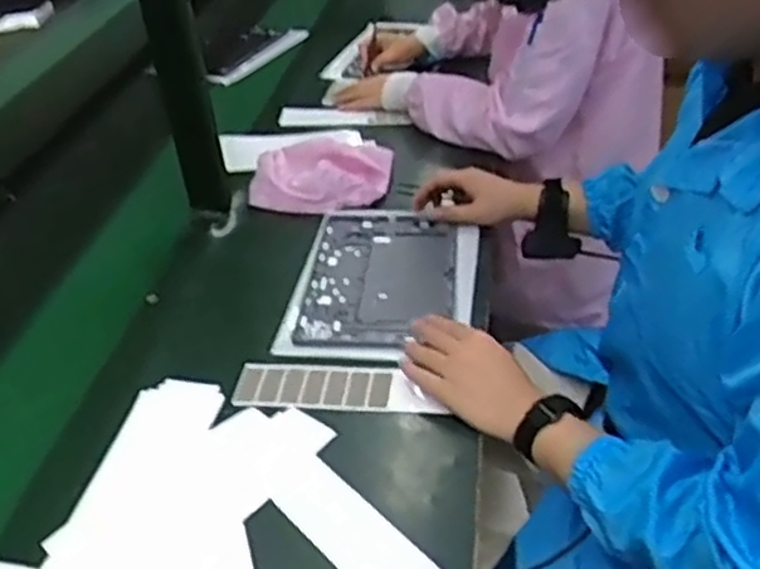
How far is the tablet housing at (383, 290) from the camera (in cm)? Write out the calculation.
Edges: (307, 281), (456, 281)
Actual span ≈ 17.6 cm
Span in pixels = 456 − 307 = 149 px
Focal length ≈ 810 px
Distance from the camera = focal length × actual span ÷ span in pixels = 810 × 17.6 ÷ 149 = 95.7 cm
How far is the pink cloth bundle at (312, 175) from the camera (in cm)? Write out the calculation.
Edges: (254, 174), (390, 180)
Actual span ≈ 19.2 cm
Span in pixels = √((390 − 254)² + (180 − 174)²) = 136 px
Distance from the camera = focal length × actual span ÷ span in pixels = 810 × 19.2 ÷ 136 = 114.4 cm
